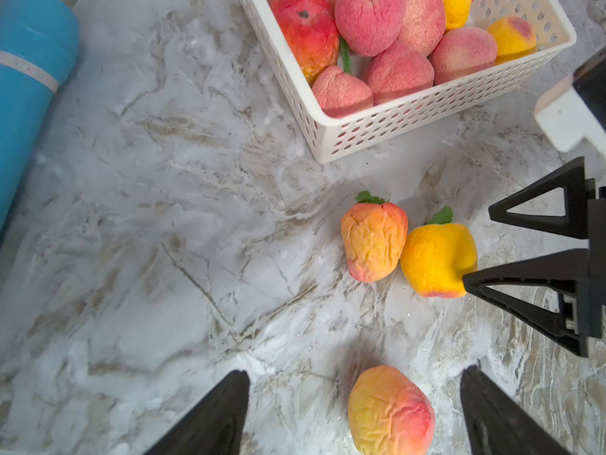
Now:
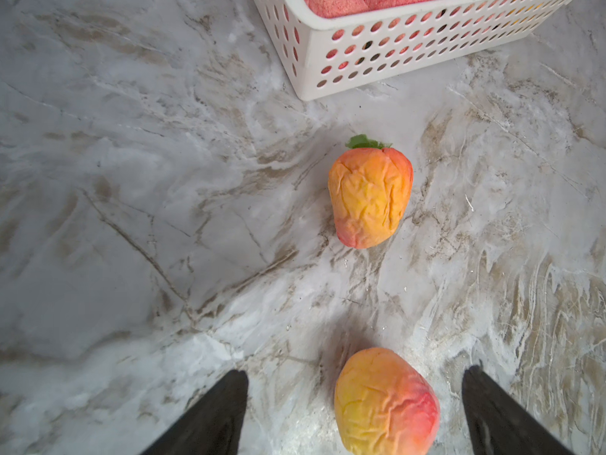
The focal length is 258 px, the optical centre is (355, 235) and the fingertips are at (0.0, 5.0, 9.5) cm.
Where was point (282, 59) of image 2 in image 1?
[304, 133]
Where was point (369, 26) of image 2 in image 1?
[369, 115]
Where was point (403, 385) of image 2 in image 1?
[401, 395]
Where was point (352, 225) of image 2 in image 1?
[360, 264]
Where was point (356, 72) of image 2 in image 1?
[362, 140]
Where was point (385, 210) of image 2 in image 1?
[385, 252]
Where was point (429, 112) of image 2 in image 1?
[426, 163]
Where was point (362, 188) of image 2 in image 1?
[366, 236]
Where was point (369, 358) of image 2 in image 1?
[375, 374]
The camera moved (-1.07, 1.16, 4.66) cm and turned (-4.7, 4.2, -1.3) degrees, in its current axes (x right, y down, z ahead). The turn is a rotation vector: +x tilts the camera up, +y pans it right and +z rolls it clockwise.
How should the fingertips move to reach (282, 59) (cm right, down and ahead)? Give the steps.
Match in image 1: (304, 133)
Lens distortion: small
Corrected for the turn = (304, 133) rotated by (4.7, -4.2, 1.3) degrees = (284, 104)
Disparity in y = 104 - 59 = 45 px
Pixels from centre = 104 - 235 = -131 px
Depth = (focal length * move down - pixels from centre * move ahead) / disparity = (258 * 1.16 - (-131) * 4.66) / 45 = (299.28 - (-610.46)) / 45 = 909.74 / 45 = 20.2 cm
Right of the camera: about -5.7 cm
Down from the camera: about -12.9 cm
Offset = (right, down, depth) - fingertips = (-5.7, -12.9, 20.2) - (0.0, 5.0, 9.5) = (-5.7, -17.9, 10.7) cm
Between the fingers? no
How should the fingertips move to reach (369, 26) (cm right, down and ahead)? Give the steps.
Match in image 1: (369, 115)
Lens distortion: small
Corrected for the turn = (369, 115) rotated by (4.7, -4.2, 1.3) degrees = (353, 89)
Disparity in y = 89 - 26 = 63 px
Pixels from centre = 89 - 235 = -146 px
Depth = (focal length * move down - pixels from centre * move ahead) / disparity = (258 * 1.16 - (-146) * 4.66) / 63 = (299.28 - (-680.36)) / 63 = 979.64 / 63 = 15.5 cm
Right of the camera: about 0.8 cm
Down from the camera: about -11.7 cm
Offset = (right, down, depth) - fingertips = (0.8, -11.7, 15.5) - (0.0, 5.0, 9.5) = (0.8, -16.7, 6.0) cm
Between the fingers? no
